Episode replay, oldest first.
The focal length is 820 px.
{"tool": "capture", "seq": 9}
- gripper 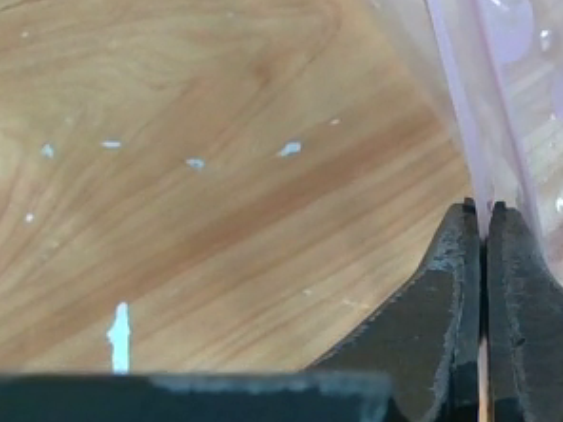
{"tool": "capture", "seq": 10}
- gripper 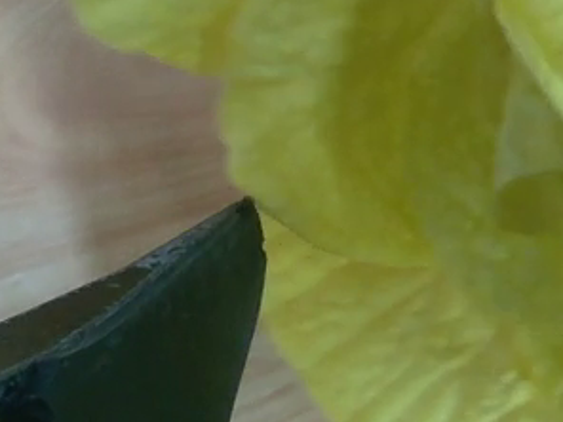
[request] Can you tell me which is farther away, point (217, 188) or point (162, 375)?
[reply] Point (217, 188).
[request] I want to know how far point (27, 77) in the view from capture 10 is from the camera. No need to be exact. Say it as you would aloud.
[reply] Twenty-one centimetres.
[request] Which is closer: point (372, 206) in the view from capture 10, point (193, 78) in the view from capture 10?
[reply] Point (372, 206) in the view from capture 10.
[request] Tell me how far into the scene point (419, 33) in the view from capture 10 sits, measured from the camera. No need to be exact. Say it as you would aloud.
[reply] Thirteen centimetres.
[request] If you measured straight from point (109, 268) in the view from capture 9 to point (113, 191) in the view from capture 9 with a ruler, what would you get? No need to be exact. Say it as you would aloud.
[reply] Two centimetres.
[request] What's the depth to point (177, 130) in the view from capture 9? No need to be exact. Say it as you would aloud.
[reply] Twenty-three centimetres.
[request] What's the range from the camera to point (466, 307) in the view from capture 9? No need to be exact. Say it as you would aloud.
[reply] Ten centimetres.
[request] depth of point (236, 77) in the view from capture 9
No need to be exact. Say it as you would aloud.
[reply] Twenty-three centimetres.
